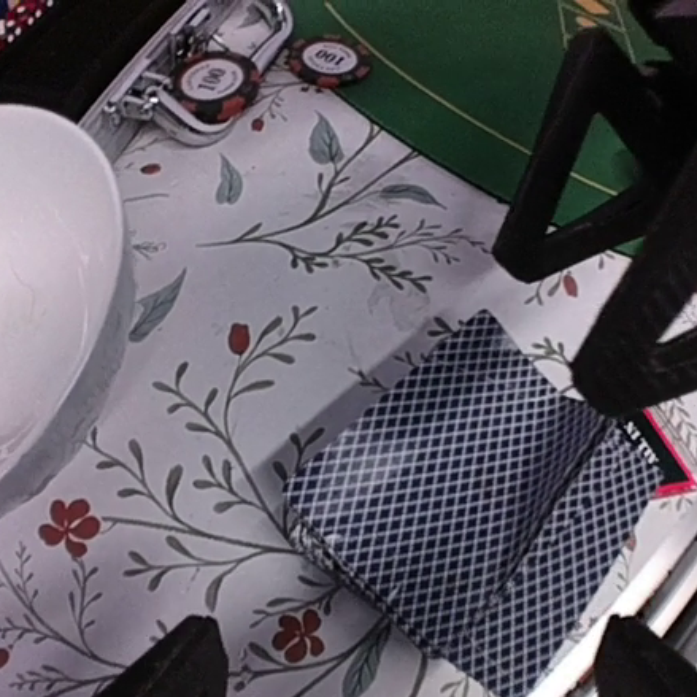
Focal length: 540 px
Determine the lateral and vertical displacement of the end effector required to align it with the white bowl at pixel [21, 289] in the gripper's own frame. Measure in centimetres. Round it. For the TCP to aim directly at the white bowl at pixel [21, 289], the required in-plane correction is 13 cm left and 5 cm up.
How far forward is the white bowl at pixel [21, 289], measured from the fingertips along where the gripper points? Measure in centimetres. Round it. In the gripper's forward direction, the gap from the tips to the white bowl at pixel [21, 289] measures 8 cm.
